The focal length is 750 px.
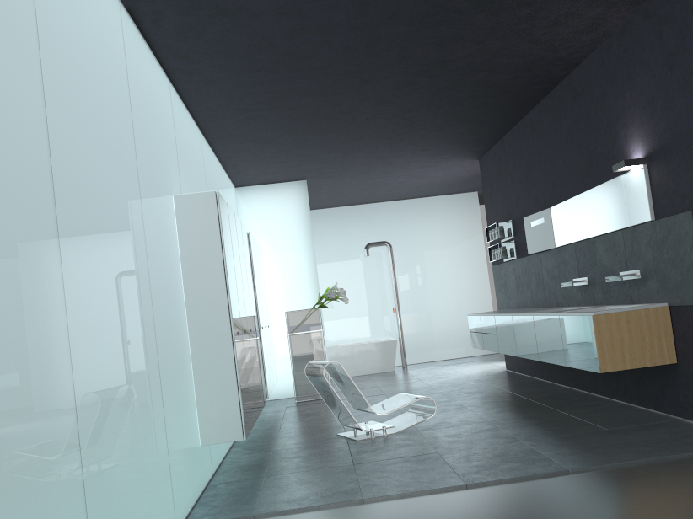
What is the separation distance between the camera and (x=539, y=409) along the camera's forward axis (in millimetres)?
8375

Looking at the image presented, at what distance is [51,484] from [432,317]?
1440 centimetres

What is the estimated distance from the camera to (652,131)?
6789 mm

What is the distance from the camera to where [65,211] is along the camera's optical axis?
359 cm

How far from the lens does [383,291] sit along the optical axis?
55.9 ft

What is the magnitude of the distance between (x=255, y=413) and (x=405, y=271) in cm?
973

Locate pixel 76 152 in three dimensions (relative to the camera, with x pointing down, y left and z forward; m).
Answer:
(-0.55, 1.39, 3.89)

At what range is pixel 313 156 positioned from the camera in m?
11.5

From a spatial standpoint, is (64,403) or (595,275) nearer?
(64,403)

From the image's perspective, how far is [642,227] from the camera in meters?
7.17

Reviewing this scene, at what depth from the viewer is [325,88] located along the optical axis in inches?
320

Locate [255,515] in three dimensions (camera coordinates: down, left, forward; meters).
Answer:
(1.84, 0.66, 5.36)

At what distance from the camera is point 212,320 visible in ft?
21.7

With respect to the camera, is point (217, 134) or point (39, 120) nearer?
point (39, 120)

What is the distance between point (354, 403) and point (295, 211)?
18.3ft

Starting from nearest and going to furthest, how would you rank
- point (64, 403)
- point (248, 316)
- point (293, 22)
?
point (64, 403) → point (293, 22) → point (248, 316)

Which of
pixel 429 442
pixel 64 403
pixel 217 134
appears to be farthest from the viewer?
pixel 217 134

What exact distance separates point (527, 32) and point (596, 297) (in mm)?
3195

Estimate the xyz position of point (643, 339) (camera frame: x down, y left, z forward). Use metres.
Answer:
(0.73, -2.73, 6.79)

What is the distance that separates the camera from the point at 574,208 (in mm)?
8869

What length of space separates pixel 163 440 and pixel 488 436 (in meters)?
3.38

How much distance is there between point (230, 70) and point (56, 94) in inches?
145

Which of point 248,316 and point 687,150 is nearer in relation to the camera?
point 687,150
